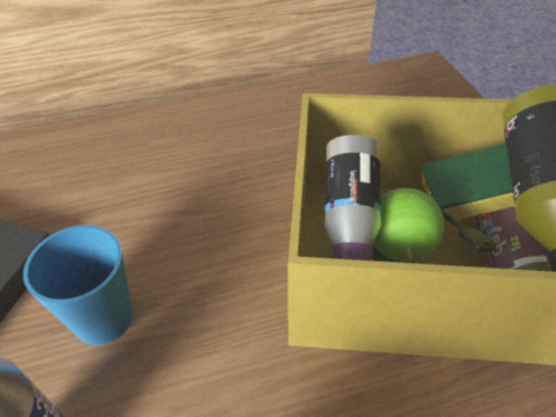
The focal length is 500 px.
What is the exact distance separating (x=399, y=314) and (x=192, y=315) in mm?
186

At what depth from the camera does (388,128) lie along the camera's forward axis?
1.607 ft

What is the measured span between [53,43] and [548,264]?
784 mm

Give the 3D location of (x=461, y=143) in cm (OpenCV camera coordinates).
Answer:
(18.2, -6.4, 49.7)

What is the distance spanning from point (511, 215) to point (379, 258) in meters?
0.120

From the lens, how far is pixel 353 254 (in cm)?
36.4

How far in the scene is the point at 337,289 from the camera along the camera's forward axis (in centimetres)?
36.0

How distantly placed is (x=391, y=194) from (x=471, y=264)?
0.456 feet

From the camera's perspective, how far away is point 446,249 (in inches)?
19.41

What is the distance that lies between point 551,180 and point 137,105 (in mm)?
763

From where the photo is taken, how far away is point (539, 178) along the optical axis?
1.198 ft

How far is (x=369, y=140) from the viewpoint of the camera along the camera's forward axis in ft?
1.281

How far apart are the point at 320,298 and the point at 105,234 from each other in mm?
183

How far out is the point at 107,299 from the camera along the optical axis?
0.384 metres

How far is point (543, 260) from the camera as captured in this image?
402 millimetres

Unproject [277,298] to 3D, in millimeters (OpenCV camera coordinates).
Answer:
(0, 84, 462)

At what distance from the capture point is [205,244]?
50.6 cm

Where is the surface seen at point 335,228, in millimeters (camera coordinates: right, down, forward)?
(43, 15, 374)
